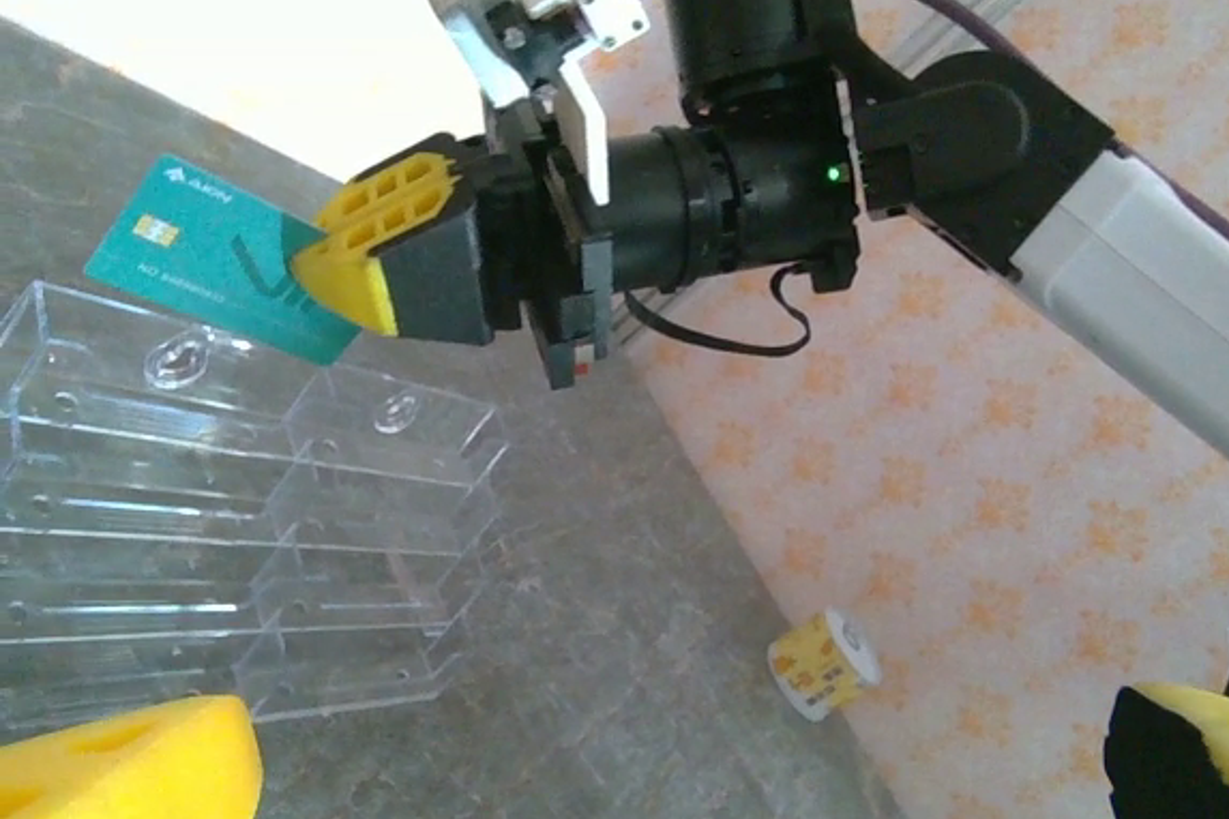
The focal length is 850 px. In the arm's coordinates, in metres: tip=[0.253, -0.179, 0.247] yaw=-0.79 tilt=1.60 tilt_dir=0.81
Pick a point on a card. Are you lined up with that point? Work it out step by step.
Card: pixel (211, 258)
Going straight down, the gripper lands: below the image
Error right in the image ≈ -0.112 m
Error up in the image ≈ 0.194 m
Image right, in the arm's axes = (cos(yaw), sin(yaw)) = (cos(-0.79), sin(-0.79)) = (0.704, -0.710)
Image up, in the arm's axes = (-sin(yaw), cos(yaw)) = (0.710, 0.704)
Move = error right × image right + error up × image up = -0.112 × (0.704, -0.710) + 0.194 × (0.710, 0.704) = (0.059, 0.216) m
Goal = tip + move = (0.253, -0.179) + (0.059, 0.216) = (0.312, 0.037) m
Distance to move = √(0.059² + 0.216²) = 0.224 m
Lined up (within 0.02 m)? 0.224 ≥ 0.02, so no
